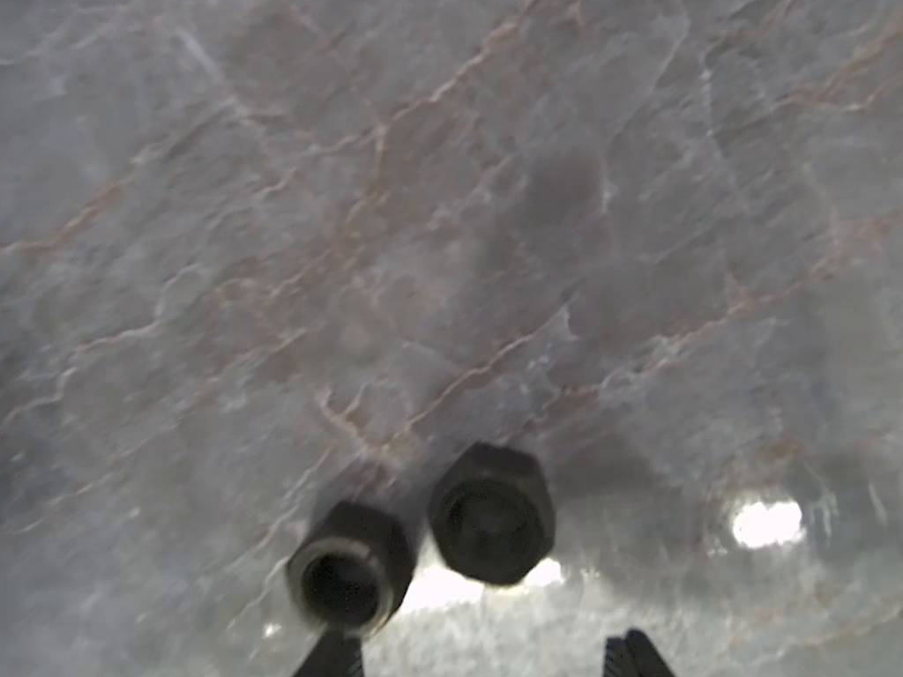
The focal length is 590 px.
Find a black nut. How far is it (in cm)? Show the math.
Position in the image: (493, 514)
Edges: (431, 502), (554, 527)
Size in pixels = √((554 - 431)² + (527 - 502)²) = 126 px
True size ≈ 2.2 cm
Distance from the camera = focal length · true size / size in pixels = 590 · 2.2 / 126 = 10.3 cm
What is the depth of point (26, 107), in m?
0.110
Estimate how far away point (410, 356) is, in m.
0.109
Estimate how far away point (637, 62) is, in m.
0.095
